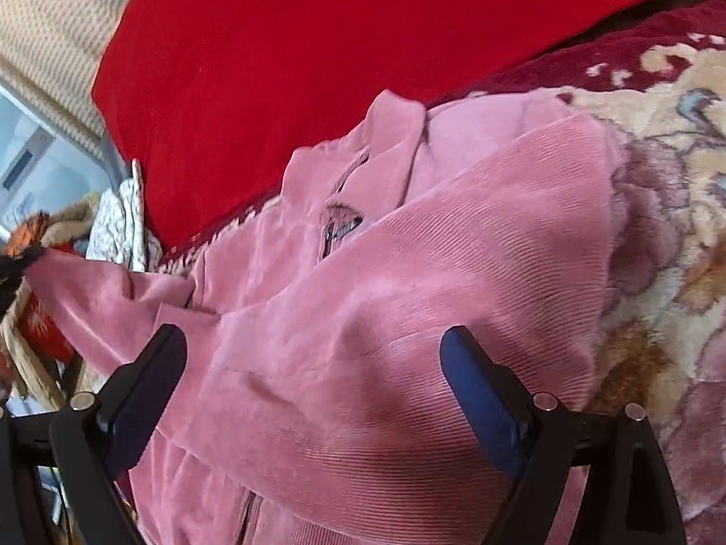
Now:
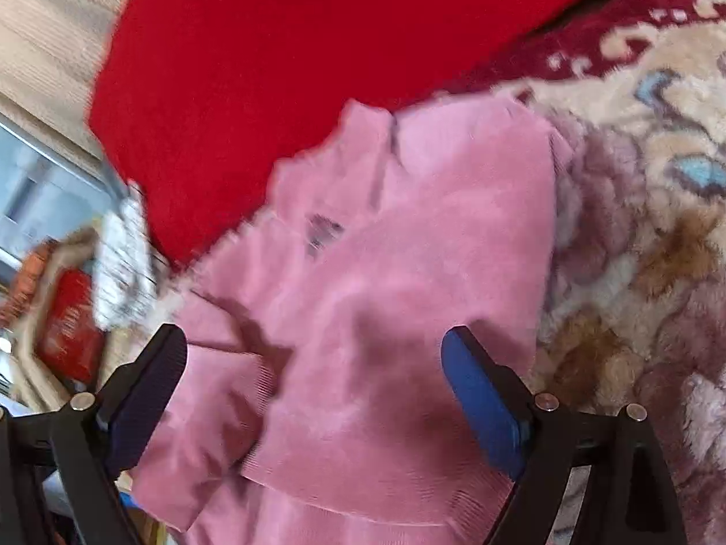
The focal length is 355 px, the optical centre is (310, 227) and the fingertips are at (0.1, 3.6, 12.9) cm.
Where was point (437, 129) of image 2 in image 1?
[476, 122]
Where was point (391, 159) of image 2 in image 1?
[421, 151]
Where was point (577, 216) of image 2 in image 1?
[622, 225]
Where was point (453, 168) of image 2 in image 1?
[493, 163]
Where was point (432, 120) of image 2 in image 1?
[470, 113]
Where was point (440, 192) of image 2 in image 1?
[477, 187]
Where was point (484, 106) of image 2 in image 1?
[529, 102]
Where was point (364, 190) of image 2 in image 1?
[389, 182]
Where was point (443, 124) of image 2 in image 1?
[483, 117]
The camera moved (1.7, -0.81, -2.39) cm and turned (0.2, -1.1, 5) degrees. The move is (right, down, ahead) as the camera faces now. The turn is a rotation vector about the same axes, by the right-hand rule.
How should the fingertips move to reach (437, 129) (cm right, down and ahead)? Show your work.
Match in image 1: (476, 122)
Lens distortion: too large to triangulate
Depth by eye: about 22.1 cm
Right of the camera: about 8.5 cm
Down from the camera: about -6.5 cm
From the fingertips = (right, down, depth) - fingertips = (8.5, -6.5, 22.1) - (0.1, 3.6, 12.9) = (8.4, -10.1, 9.2) cm
Between the fingers? no
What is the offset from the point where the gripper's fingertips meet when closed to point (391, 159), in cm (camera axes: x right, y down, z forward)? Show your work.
Match in image 1: (421, 151)
Lens distortion: too large to triangulate
Depth by eye: about 25.0 cm
Right of the camera: about 5.8 cm
Down from the camera: about -5.0 cm
From the fingertips = (right, down, depth) - fingertips = (5.8, -5.0, 25.0) - (0.1, 3.6, 12.9) = (5.7, -8.6, 12.1) cm
Between the fingers? no
